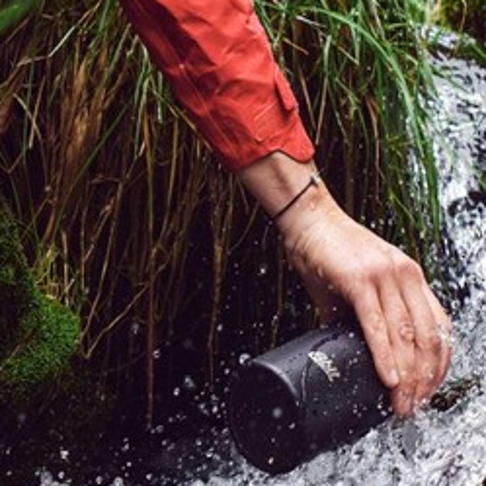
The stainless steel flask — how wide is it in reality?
roughly 0.09 m
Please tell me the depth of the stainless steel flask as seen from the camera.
roughly 1.59 m
